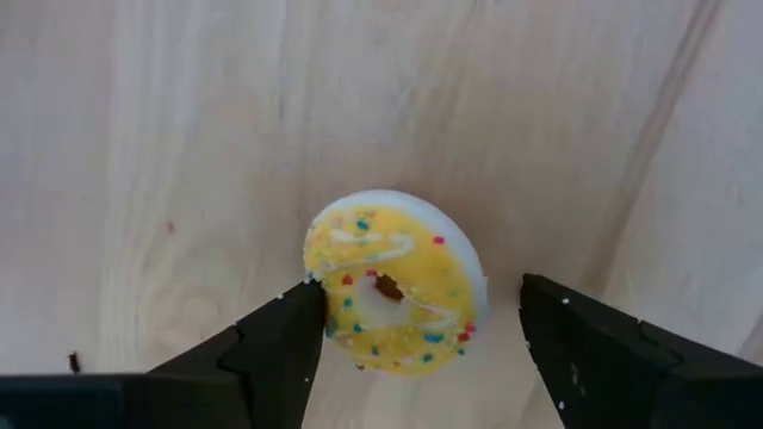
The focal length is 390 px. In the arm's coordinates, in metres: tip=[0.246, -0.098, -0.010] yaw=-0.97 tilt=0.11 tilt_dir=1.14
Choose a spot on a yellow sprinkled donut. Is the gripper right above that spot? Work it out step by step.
Yellow sprinkled donut: pixel (394, 283)
Where the gripper would land: (420, 285)
Offset right in the image ≈ -0.008 m
Offset up in the image ≈ 0.006 m
Image right, in the arm's axes = (cos(yaw), sin(yaw)) = (cos(-0.97), sin(-0.97)) = (0.565, -0.825)
Image up, in the arm's axes = (-sin(yaw), cos(yaw)) = (0.825, 0.565)
Move = offset right × image right + offset up × image up = -0.008 × (0.565, -0.825) + 0.006 × (0.825, 0.565) = (0.000, 0.010) m
Target = tip + move = (0.246, -0.098) + (0.000, 0.010) = (0.246, -0.088) m
Distance to move = √(0.000² + 0.010²) = 0.010 m
Lined up (within 0.02 m)? 0.010 < 0.02, so yes
